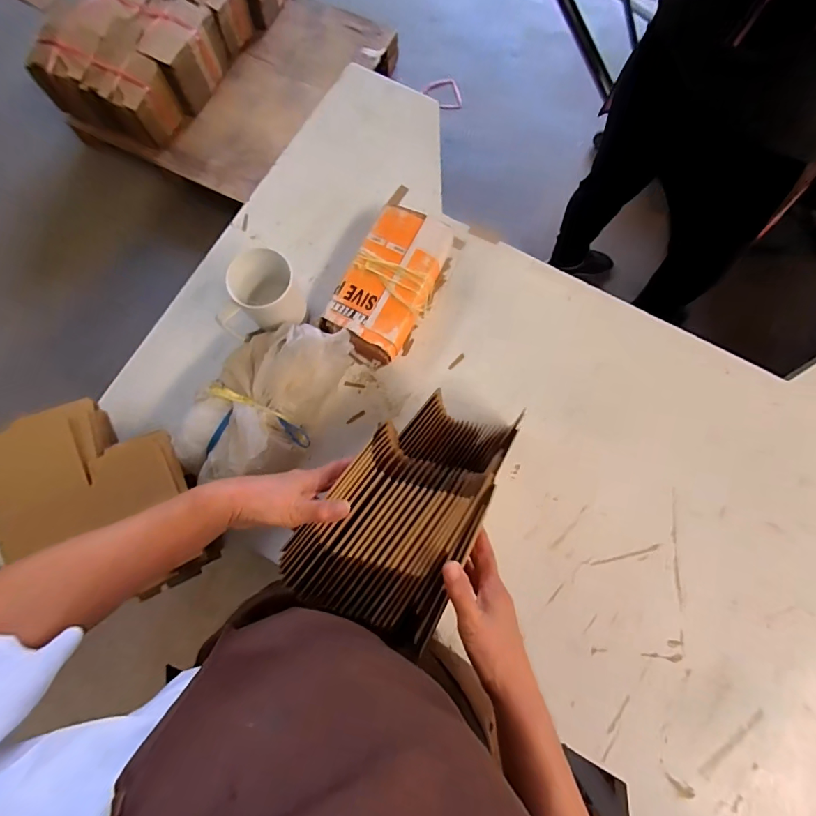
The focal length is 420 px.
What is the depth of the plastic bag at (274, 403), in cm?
58.4
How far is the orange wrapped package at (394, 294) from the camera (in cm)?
66.1
